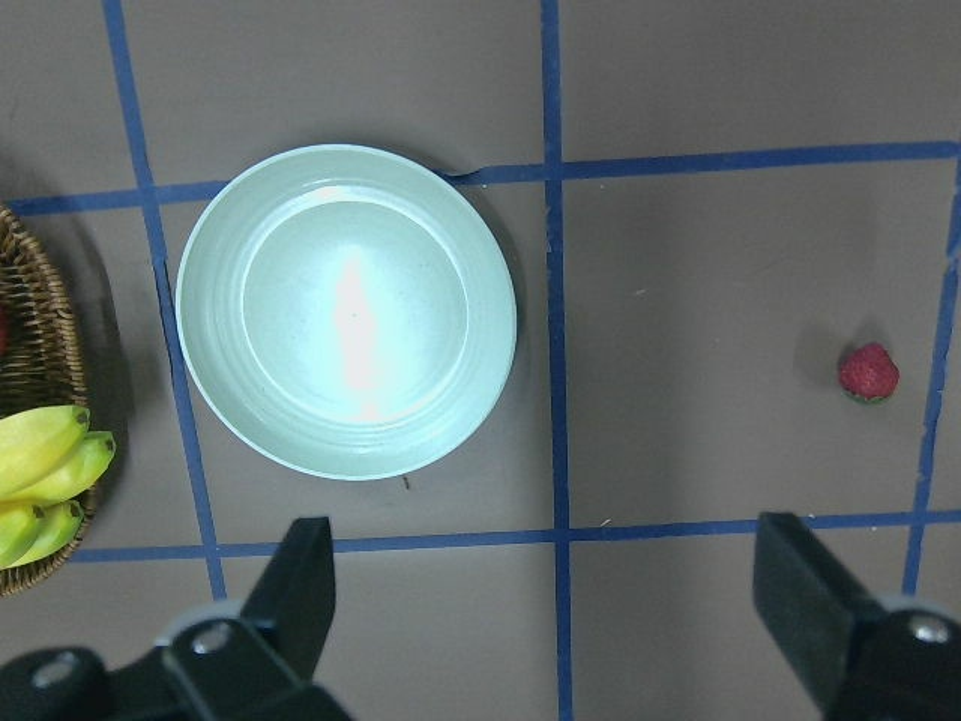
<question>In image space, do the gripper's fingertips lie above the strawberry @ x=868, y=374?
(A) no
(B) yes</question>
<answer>A</answer>
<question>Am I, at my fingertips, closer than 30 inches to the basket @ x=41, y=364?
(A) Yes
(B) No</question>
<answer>A</answer>
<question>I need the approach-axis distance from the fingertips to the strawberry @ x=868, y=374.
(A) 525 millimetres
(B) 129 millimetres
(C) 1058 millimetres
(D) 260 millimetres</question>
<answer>D</answer>
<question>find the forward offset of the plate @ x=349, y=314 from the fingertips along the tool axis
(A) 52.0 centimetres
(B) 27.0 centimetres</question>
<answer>B</answer>
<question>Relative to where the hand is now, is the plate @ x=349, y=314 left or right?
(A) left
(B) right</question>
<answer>A</answer>
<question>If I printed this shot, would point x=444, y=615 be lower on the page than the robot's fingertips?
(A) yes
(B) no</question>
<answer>A</answer>
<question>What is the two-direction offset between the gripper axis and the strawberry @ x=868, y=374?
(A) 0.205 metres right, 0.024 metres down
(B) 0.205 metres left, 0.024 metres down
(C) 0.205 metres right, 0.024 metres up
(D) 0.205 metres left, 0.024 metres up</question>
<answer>A</answer>
